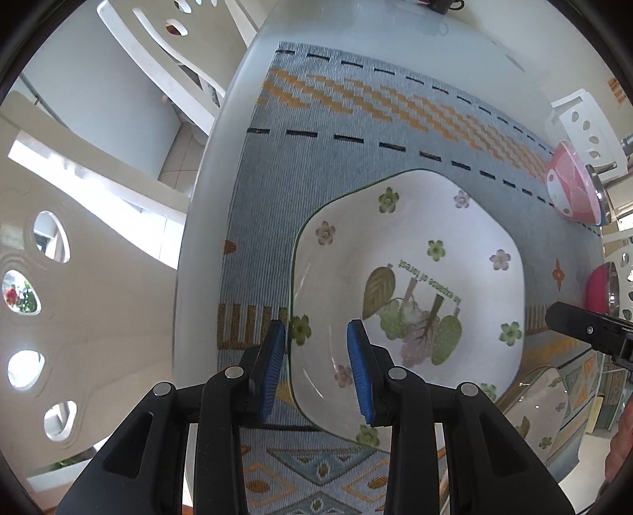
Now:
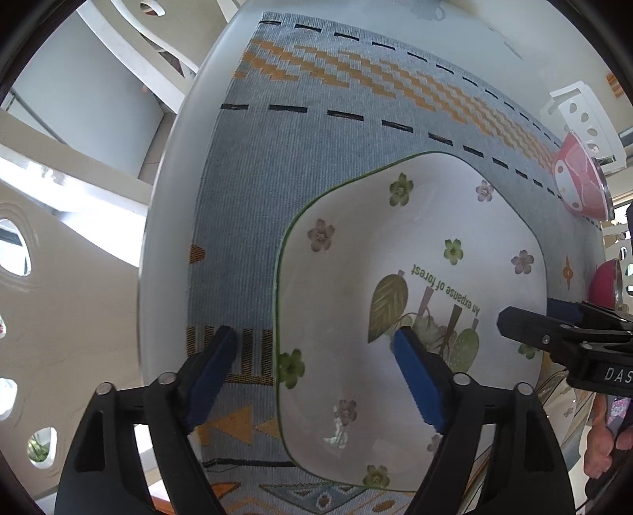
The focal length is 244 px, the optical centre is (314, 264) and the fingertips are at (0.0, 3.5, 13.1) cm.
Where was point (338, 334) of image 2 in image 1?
[338, 310]
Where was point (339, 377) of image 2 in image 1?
[338, 346]
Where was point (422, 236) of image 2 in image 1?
[408, 237]
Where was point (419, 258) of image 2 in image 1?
[405, 255]
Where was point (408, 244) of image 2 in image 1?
[396, 243]
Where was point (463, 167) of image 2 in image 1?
[443, 181]
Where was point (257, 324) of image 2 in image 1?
[275, 303]
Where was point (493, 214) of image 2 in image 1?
[471, 219]
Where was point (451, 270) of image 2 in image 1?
[433, 265]
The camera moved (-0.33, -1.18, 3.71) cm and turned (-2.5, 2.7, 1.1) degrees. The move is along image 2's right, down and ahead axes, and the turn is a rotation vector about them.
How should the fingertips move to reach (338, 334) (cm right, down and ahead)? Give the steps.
Same point in image 1: (338, 310)
Lens distortion: small
Corrected for the turn = (338, 310) rotated by (2.5, -2.7, -1.1) degrees = (327, 299)
Shift in y = 299 - 334 = -35 px
Pixels from centre = 299 - 264 = 35 px
Depth = (focal length * move down - pixels from centre * move ahead) / shift = (244 * (-1.18) - 35 * 3.71) / (-35) = (-287.92 - 129.85) / (-35) = -417.77 / (-35) = 11.9 cm
Right of the camera = (x - centre x) * depth / focal length = (338 - 314) * 11.9 / 244 = 1.2 cm
Down from the camera = (y - centre y) * depth / focal length = (334 - 264) * 11.9 / 244 = 3.4 cm
Offset = (right, down, depth) - fingertips = (1.2, 3.4, 11.9) - (0.0, 3.5, 13.1) = (1.2, -0.1, -1.2) cm
Between the fingers? yes
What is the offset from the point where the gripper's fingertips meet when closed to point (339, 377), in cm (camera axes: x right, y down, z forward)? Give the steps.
Same point in image 1: (338, 346)
Lens distortion: too large to triangulate
Depth by eye: about 11.1 cm
Right of the camera: about 1.2 cm
Down from the camera: about 5.6 cm
Offset = (right, down, depth) - fingertips = (1.2, 5.6, 11.1) - (0.0, 3.5, 13.1) = (1.2, 2.1, -2.0) cm
Between the fingers? maybe
